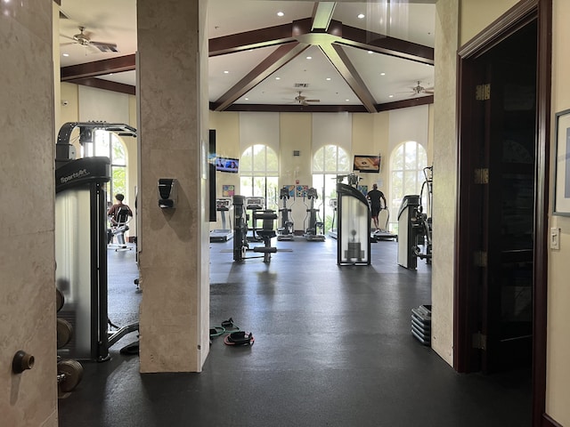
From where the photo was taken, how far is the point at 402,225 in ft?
25.9

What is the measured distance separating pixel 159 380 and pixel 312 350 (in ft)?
4.24

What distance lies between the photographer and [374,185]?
14039 millimetres

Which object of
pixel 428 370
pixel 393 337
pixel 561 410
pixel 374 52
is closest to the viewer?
pixel 561 410

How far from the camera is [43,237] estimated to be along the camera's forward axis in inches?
52.1

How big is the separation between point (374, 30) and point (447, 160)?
20.6ft

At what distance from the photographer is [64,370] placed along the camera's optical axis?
254cm

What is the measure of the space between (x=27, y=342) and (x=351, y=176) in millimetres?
7796

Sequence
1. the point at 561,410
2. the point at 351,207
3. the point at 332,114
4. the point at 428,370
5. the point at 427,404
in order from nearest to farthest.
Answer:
the point at 561,410 → the point at 427,404 → the point at 428,370 → the point at 351,207 → the point at 332,114

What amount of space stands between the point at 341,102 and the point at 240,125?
403 centimetres

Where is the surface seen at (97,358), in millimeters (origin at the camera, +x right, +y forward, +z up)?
(-1516, 3146, -1170)

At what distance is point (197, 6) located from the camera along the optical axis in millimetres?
2861

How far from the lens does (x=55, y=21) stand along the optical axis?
21.3 feet

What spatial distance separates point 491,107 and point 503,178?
554 mm

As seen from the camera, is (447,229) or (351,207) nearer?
(447,229)

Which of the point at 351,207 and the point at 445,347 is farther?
the point at 351,207

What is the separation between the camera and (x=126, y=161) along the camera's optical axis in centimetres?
1288

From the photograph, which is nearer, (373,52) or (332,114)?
(373,52)

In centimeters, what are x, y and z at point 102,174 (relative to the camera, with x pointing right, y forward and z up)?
(-143, 306, 30)

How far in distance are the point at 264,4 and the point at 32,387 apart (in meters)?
7.79

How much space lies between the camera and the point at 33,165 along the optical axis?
50.0 inches

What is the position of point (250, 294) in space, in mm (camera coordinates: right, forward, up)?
(-482, 5465, -1132)

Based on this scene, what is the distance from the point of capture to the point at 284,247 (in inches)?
430
